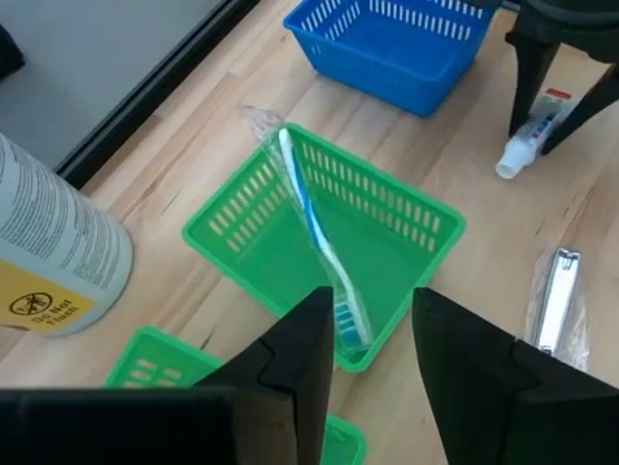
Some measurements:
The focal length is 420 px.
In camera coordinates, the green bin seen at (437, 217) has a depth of 255 millimetres.
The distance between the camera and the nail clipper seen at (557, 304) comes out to 256 millimetres.
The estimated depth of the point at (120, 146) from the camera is 413 millimetres.
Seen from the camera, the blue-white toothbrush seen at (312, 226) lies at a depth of 283 millimetres.
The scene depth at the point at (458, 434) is 75 millimetres.
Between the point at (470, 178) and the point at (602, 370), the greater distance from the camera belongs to the point at (470, 178).
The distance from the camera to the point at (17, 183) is 250 millimetres.
